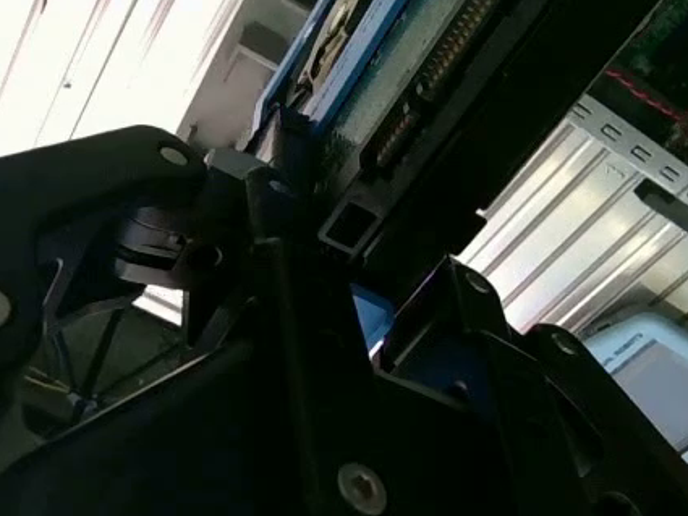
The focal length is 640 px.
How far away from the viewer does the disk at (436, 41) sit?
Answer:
11 centimeters
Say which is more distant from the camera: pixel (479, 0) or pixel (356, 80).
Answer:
pixel (356, 80)
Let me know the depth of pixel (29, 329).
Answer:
7 centimeters
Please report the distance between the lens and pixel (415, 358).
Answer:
12 centimeters
